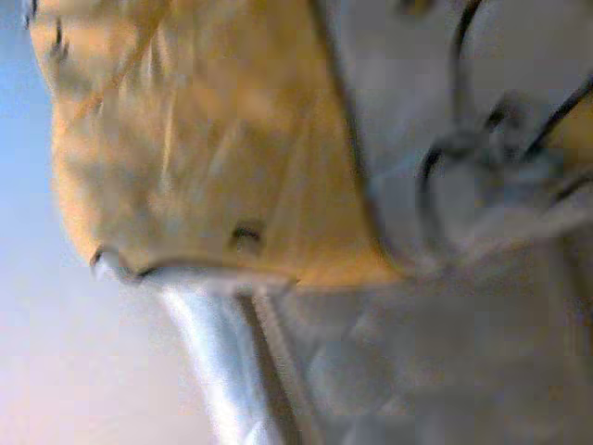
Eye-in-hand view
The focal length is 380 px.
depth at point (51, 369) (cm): 31.8
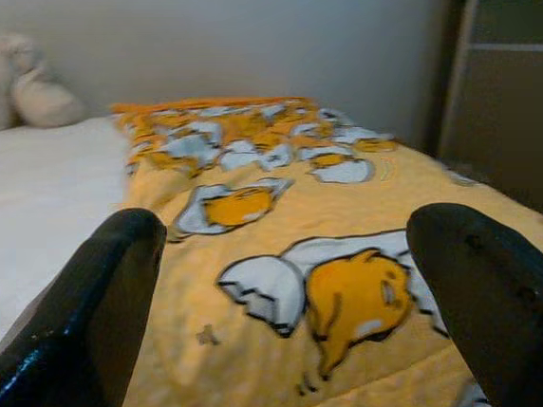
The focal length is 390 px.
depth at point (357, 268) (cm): 50.5
